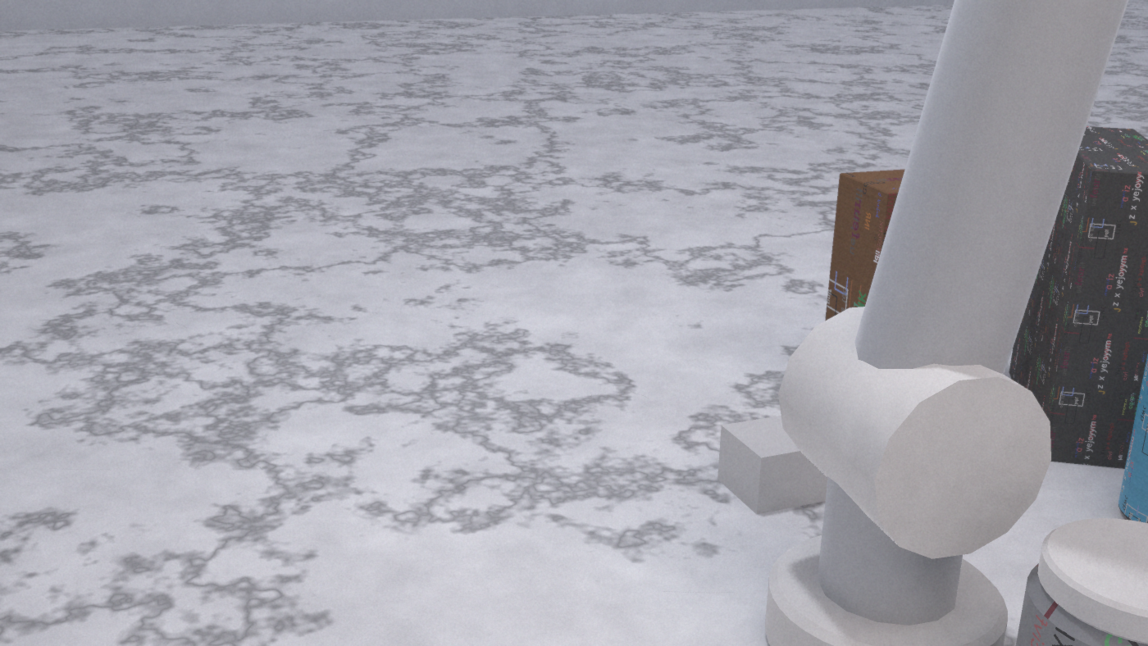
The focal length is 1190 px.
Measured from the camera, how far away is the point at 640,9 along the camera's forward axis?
3.796 meters

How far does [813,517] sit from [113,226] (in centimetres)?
91.8

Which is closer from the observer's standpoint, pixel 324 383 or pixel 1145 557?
pixel 1145 557

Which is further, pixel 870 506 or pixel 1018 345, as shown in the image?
pixel 1018 345

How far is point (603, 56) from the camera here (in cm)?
278.5

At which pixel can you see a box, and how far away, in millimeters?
(1091, 304), 782 millimeters

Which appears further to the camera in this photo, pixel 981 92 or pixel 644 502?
pixel 644 502

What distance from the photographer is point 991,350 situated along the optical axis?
53.2 centimetres

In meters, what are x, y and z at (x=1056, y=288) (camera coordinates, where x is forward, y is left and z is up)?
(0.828, -0.335, 0.024)

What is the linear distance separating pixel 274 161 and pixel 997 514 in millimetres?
1310

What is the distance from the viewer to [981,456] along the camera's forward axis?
532mm

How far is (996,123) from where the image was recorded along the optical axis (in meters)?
0.502

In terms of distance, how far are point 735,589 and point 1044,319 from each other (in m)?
0.350

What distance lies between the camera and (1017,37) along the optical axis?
493 mm

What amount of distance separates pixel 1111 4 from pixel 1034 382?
43.6 centimetres

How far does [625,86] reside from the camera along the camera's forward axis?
7.775 feet

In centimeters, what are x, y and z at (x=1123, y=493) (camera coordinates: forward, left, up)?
(74.7, -34.5, -10.7)

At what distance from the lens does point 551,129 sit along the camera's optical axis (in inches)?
76.02
